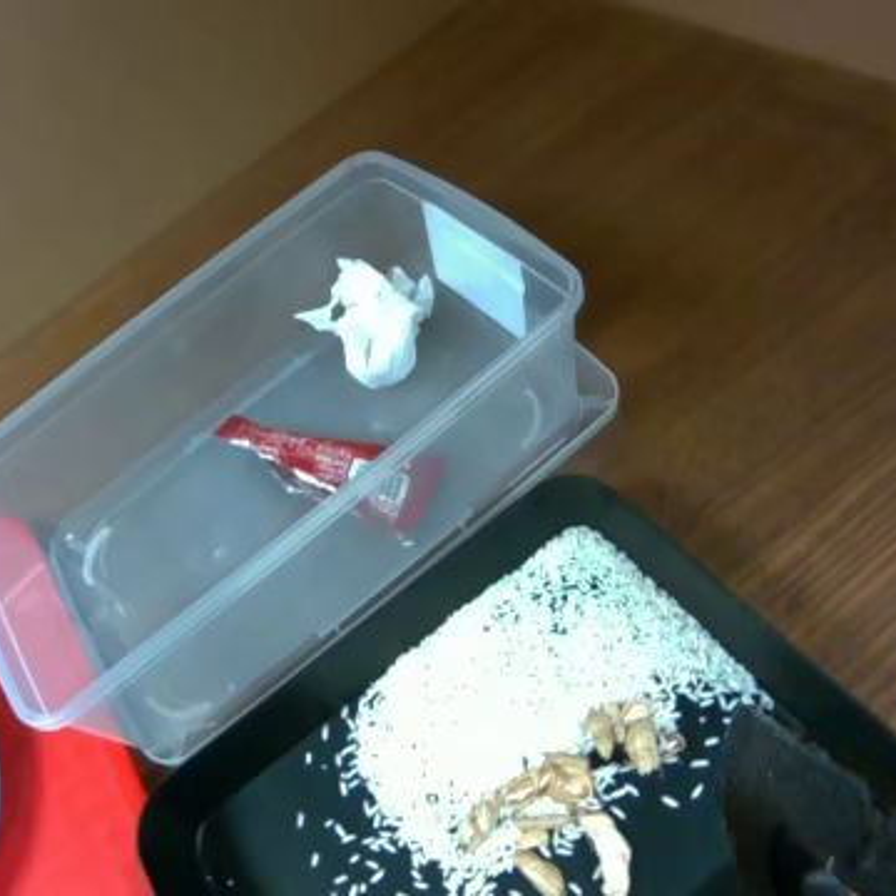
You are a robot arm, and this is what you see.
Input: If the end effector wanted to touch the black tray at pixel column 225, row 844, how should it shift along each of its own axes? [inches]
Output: left by 2.0 in, then down by 10.1 in, then forward by 7.7 in
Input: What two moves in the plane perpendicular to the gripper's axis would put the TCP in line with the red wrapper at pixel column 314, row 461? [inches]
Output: left by 0.4 in, then down by 5.0 in
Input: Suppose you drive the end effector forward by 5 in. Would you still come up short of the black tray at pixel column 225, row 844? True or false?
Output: true
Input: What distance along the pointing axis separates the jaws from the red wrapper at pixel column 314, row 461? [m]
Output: about 0.340 m
